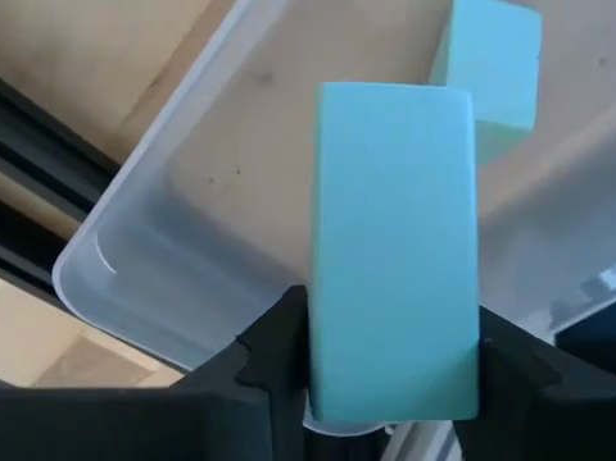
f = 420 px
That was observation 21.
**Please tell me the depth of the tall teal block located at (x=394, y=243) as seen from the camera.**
2.9 inches

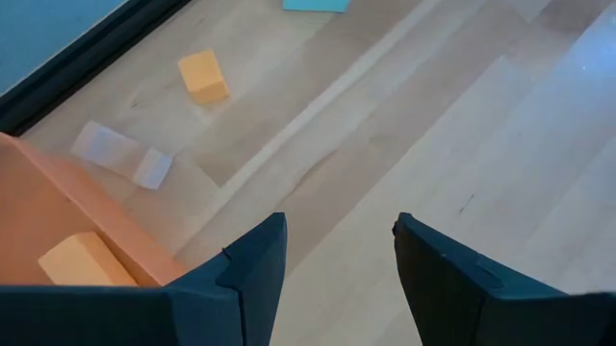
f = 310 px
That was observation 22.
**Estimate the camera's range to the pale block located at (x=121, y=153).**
10.1 inches

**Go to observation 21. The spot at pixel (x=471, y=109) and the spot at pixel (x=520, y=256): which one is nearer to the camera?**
The spot at pixel (x=471, y=109)

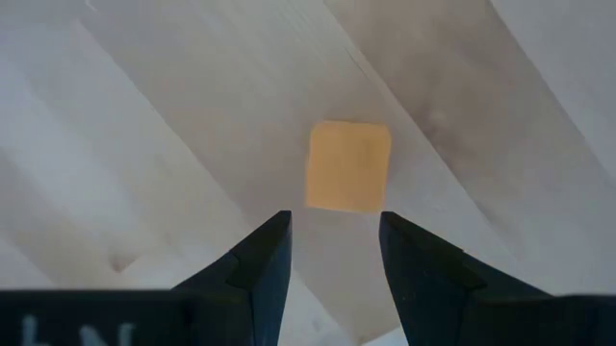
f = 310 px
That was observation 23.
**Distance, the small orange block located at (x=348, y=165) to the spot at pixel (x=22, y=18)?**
7.0 inches

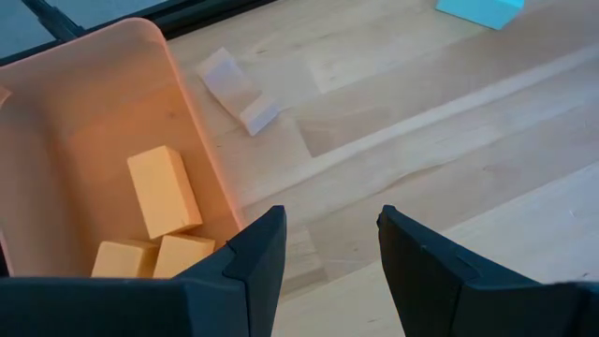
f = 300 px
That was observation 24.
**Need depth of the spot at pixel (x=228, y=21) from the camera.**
10.7 inches

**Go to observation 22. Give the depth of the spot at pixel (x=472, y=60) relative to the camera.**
12.3 inches

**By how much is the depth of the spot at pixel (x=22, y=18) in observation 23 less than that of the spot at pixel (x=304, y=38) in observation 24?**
4.6 inches

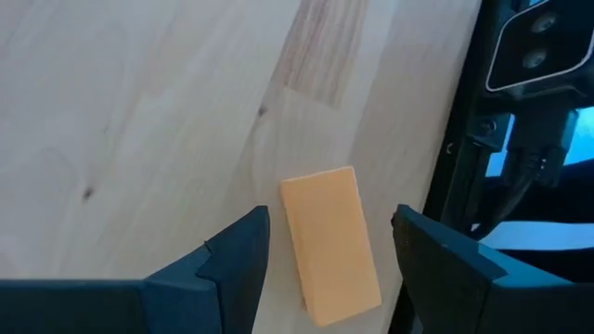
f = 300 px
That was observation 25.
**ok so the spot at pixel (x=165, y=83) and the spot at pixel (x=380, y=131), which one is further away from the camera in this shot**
The spot at pixel (x=380, y=131)

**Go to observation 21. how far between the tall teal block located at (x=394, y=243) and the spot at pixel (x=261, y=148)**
4.1 inches

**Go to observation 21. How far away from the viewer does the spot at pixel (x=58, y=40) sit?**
5.8 inches

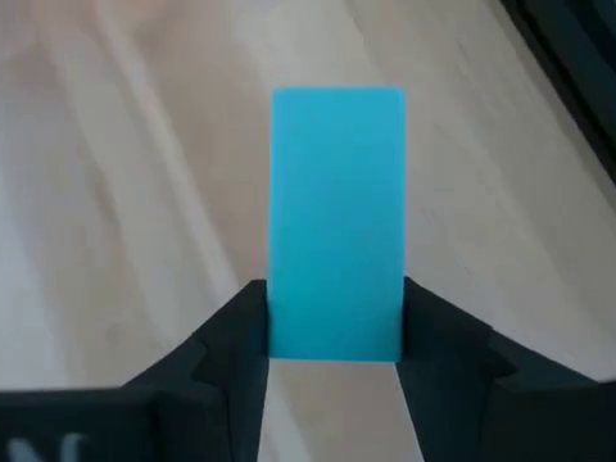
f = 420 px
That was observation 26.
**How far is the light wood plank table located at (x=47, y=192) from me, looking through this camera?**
7.9 inches

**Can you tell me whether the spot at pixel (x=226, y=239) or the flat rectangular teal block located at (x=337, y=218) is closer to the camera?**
The flat rectangular teal block located at (x=337, y=218)

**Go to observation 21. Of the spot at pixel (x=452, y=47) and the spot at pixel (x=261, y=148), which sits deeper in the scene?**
The spot at pixel (x=261, y=148)

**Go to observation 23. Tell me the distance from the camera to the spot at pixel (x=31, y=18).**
6.0 inches

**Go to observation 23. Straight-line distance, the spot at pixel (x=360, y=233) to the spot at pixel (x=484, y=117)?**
3.0 inches

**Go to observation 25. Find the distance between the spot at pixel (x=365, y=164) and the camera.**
5.9 inches

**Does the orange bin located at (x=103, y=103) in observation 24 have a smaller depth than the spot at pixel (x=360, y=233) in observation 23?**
No

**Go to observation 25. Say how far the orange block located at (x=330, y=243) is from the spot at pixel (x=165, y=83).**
3.8 inches

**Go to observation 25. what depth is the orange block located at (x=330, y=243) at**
5.0 inches

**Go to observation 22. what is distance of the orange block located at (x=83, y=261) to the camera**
8.8 inches

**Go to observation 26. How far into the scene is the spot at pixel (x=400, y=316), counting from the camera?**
3.5 inches

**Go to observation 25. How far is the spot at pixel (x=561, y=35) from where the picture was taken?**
5.0 inches

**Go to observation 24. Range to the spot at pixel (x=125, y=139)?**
9.9 inches

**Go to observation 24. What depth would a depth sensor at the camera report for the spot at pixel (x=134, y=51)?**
8.8 inches

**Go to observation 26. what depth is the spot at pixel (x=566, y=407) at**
1.9 inches

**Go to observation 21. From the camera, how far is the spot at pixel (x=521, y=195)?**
6.8 inches

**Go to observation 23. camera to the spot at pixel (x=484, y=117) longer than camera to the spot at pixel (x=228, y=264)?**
Yes

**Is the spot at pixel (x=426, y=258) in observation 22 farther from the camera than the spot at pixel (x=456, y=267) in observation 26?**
No

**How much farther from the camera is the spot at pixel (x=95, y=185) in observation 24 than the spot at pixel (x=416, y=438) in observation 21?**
3.1 inches

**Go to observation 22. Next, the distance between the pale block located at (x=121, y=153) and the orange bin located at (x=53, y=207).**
2.9 inches

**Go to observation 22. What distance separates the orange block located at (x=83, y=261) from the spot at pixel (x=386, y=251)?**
9.4 inches

